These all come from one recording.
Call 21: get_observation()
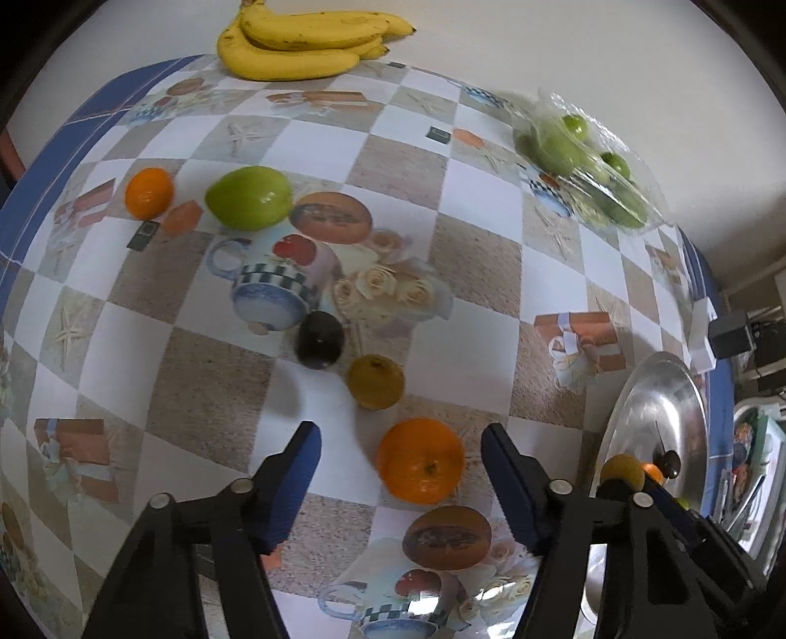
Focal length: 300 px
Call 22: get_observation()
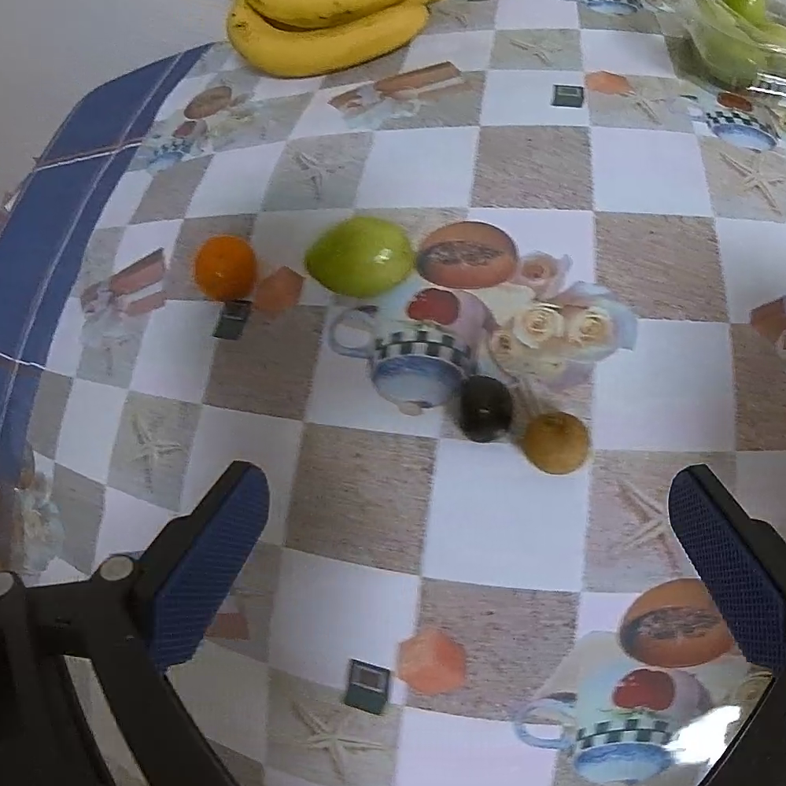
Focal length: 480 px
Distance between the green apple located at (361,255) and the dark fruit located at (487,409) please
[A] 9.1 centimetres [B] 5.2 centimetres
[A]
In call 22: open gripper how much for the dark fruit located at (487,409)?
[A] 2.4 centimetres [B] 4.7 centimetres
[A]
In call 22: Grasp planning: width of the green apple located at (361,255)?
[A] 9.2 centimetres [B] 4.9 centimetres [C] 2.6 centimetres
[B]
